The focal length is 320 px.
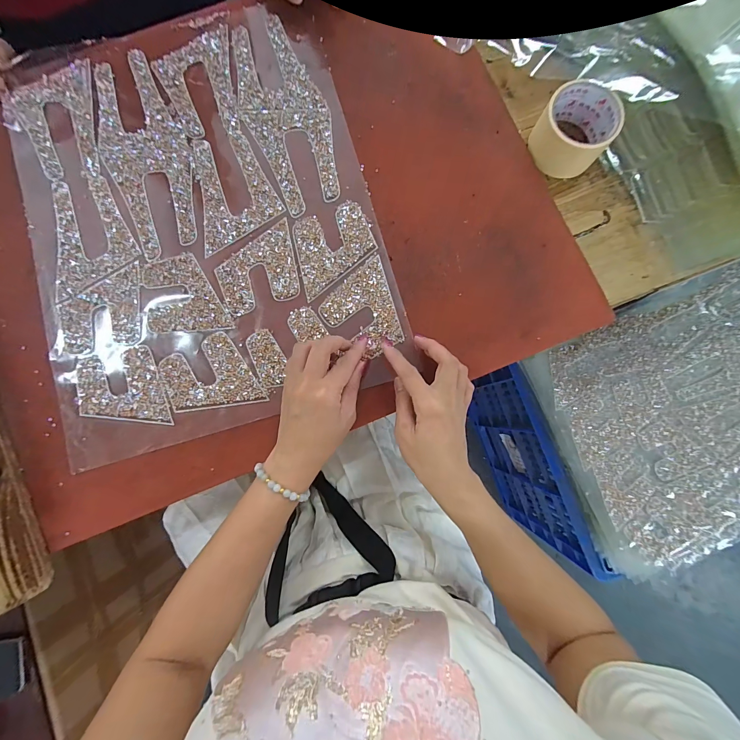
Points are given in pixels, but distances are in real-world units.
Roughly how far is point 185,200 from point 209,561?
41.4 centimetres

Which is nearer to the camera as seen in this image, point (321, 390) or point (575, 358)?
point (321, 390)

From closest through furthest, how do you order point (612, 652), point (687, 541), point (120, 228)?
point (612, 652)
point (120, 228)
point (687, 541)

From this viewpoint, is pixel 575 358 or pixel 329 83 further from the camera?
pixel 575 358

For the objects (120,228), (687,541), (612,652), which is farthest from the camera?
(687,541)

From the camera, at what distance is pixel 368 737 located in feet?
0.61

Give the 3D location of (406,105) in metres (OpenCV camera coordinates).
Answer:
(0.048, -0.341, 0.416)

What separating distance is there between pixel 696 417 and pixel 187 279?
2.740ft

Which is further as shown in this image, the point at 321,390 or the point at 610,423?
the point at 610,423

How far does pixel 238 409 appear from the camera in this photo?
0.38m

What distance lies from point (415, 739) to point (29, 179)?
67.9 centimetres

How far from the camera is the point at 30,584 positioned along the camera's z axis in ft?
1.07

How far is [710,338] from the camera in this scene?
0.57 meters

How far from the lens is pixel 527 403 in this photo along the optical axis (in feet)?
2.13

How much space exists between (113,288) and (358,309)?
0.975ft

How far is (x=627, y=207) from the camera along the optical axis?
40.6 centimetres

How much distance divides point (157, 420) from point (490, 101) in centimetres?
57.1

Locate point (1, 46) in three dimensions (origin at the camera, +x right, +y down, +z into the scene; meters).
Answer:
(-0.487, -0.427, 0.425)

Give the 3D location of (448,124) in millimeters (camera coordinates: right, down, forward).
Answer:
(100, -313, 411)

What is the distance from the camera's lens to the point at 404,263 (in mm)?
395

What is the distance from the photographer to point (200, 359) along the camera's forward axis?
382 millimetres

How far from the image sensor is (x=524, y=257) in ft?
1.28

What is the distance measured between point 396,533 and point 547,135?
20.49 inches
